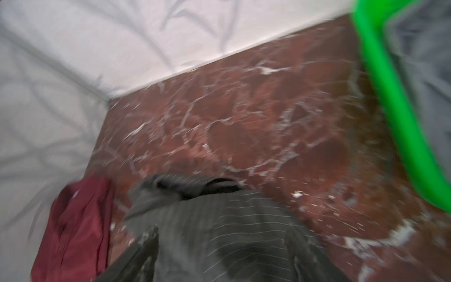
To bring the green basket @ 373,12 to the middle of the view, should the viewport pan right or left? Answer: Right.
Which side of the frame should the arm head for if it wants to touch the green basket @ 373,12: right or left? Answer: Right.
